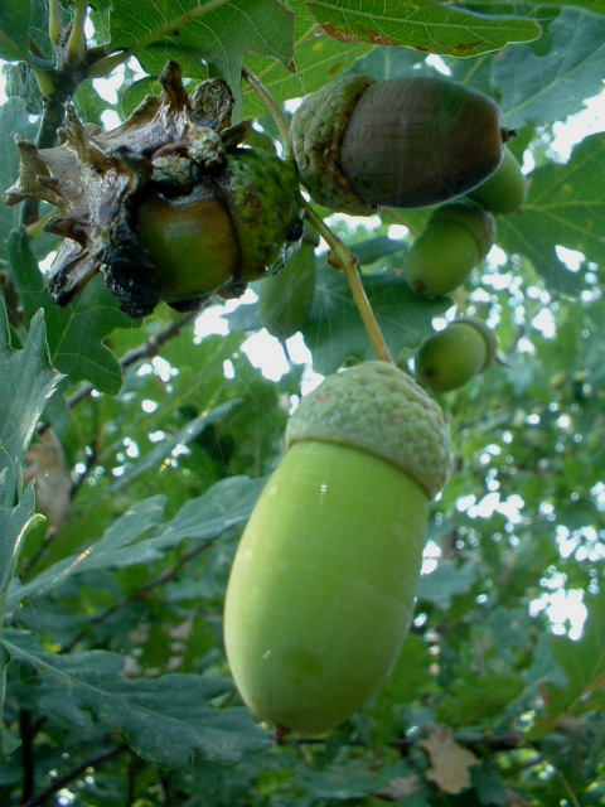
**Question:** How much distance separates the camera from the acorn cap at <380, 420>? (in millimeters)
**Answer:** 143

**Question:** How far away from the viewer does the brown acorn at <395, 143> sit? (in millimeters)
**Answer:** 148

**Question:** How far does the small green acorn at <335, 549> lie from the point of view of this shot? (in millimeters)
**Answer:** 131

**Question:** Distance of the green oak leaf at <71, 320> from the lens? (in millimeters)
**Answer:** 192

**Question:** Depth reading at the acorn stem attachment at <354, 283>? (in millimeters)
**Answer:** 161

**Question:** Which is nearer to us in this shot, the point at <1, 11> or the point at <332, 685>?
**Answer:** point at <332, 685>

